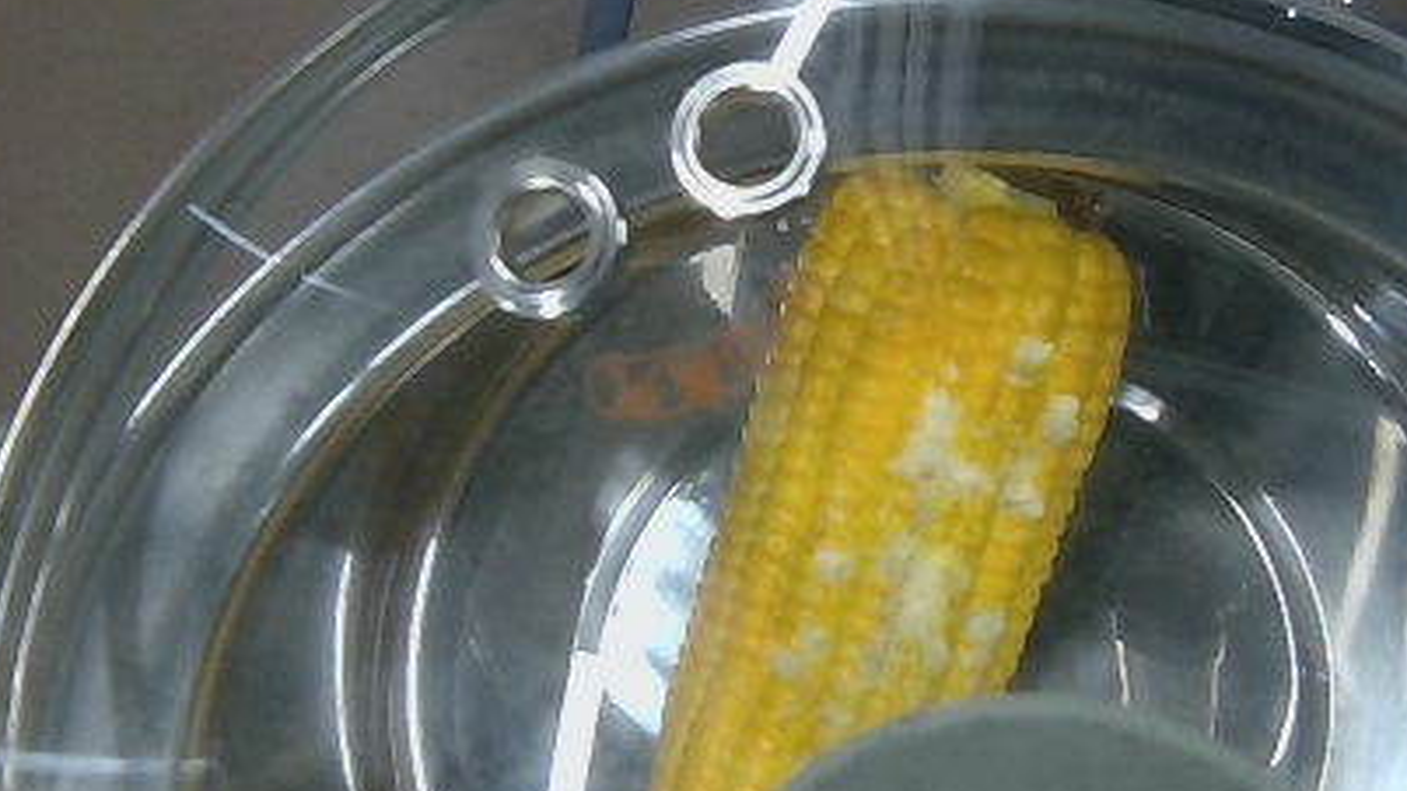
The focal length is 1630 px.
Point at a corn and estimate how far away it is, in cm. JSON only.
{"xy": [939, 379], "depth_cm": 23.0}
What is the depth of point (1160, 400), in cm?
28.4
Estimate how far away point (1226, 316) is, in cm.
27.3
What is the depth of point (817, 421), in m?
0.236
